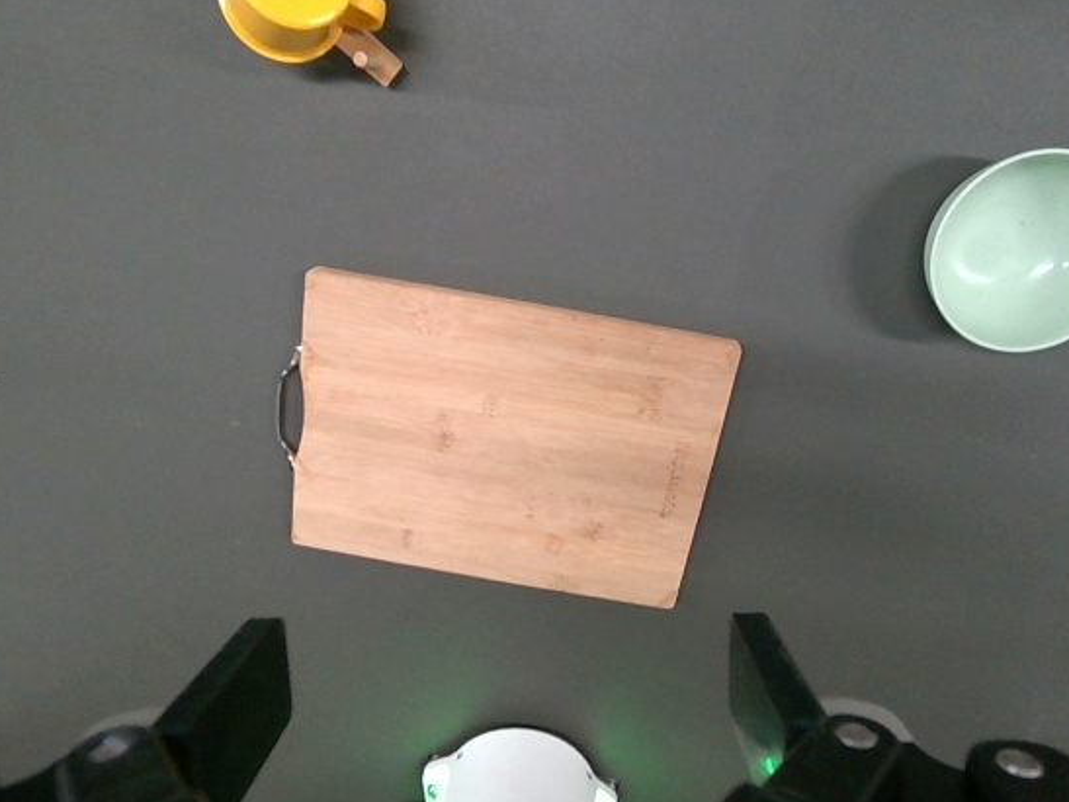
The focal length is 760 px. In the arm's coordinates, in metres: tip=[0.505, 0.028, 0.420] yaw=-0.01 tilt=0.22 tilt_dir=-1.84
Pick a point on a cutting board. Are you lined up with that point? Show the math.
Cutting board: pixel (499, 439)
Going straight down, the gripper lands at: (577, 290)
Offset right in the image ≈ -0.063 m
Offset up in the image ≈ -0.116 m
Image right, in the arm's axes = (cos(yaw), sin(yaw)) = (cos(-0.01), sin(-0.01)) = (1.000, -0.010)
Image up, in the arm's axes = (-sin(yaw), cos(yaw)) = (0.010, 1.000)
Move = offset right · image right + offset up · image up = -0.063 · (1.000, -0.010) + (-0.116) · (0.010, 1.000) = (-0.064, -0.115) m
Goal = tip + move = (0.505, 0.028) + (-0.064, -0.115) = (0.441, -0.087) m
Distance to move = √((-0.064)² + (-0.115)²) = 0.132 m
Lined up (within 0.02 m)? 0.132 ≥ 0.02, so no
